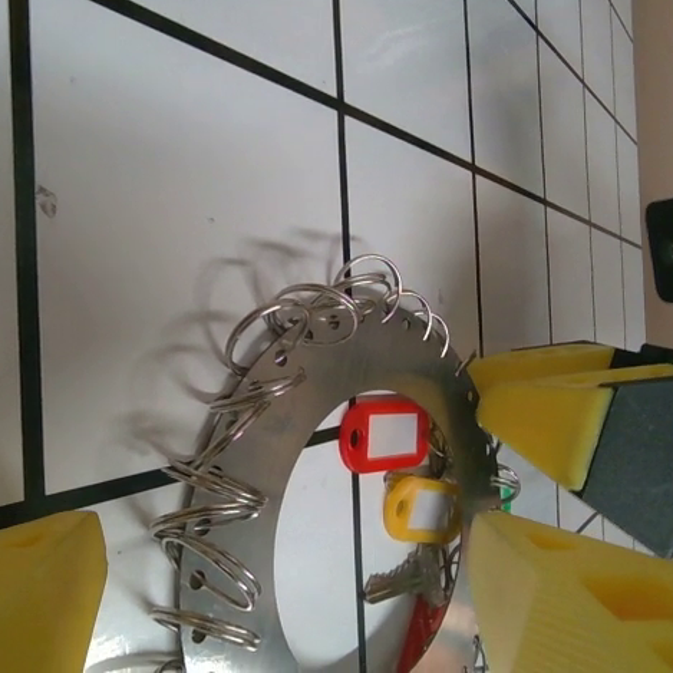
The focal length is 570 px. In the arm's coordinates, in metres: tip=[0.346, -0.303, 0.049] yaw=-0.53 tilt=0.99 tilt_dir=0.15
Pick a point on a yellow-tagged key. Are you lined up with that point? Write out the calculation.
Yellow-tagged key: at (403, 494)
Where the gripper would land if lowered vertically: (144, 505)
Error right in the picture ≈ 0.100 m
Error up in the picture ≈ -0.012 m
Picture right, in the arm's axes = (cos(yaw), sin(yaw)) = (cos(-0.53), sin(-0.53)) = (0.863, -0.506)
Picture up, in the arm's axes = (-sin(yaw), cos(yaw)) = (0.506, 0.863)
Move = error right × picture right + error up × picture up = 0.100 × (0.863, -0.506) + (-0.012) × (0.506, 0.863) = (0.080, -0.061) m
Target = tip + move = (0.346, -0.303) + (0.080, -0.061) = (0.426, -0.364) m
Distance to move = √(0.080² + (-0.061)²) = 0.101 m
Lined up (within 0.02 m)? 0.101 ≥ 0.02, so no
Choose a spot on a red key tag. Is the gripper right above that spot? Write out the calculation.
Red key tag: at (382, 411)
Where the gripper would land if lowered vertically: (144, 505)
Error right in the picture ≈ 0.085 m
Error up in the picture ≈ 0.016 m
Picture right, in the arm's axes = (cos(yaw), sin(yaw)) = (cos(-0.53), sin(-0.53)) = (0.863, -0.506)
Picture up, in the arm's axes = (-sin(yaw), cos(yaw)) = (0.506, 0.863)
Move = error right × picture right + error up × picture up = 0.085 × (0.863, -0.506) + 0.016 × (0.506, 0.863) = (0.081, -0.029) m
Target = tip + move = (0.346, -0.303) + (0.081, -0.029) = (0.427, -0.332) m
Distance to move = √(0.081² + (-0.029)²) = 0.086 m
Lined up (within 0.02 m)? 0.086 ≥ 0.02, so no
